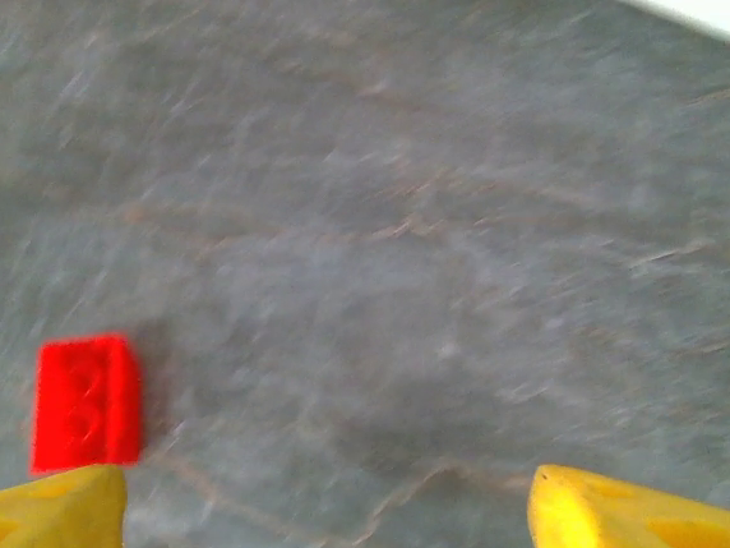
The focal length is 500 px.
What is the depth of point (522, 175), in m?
0.200
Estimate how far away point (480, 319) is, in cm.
18.8
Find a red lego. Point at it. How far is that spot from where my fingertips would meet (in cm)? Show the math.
Where the fingertips would meet: pixel (328, 490), depth ≈ 9.3 cm
Red lego: pixel (87, 399), depth ≈ 18.2 cm
Ahead = object depth − fingertip depth = 18.2 − 9.3 = 8.9 cm
Right of the fingertips ≈ -8.8 cm
Down from the fingertips ≈ 0.0 cm
Distance = √(ahead² + right² + down²) = √(8.9² + (-8.8)² + 0.0²) = 12.5 cm
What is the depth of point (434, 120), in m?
0.213
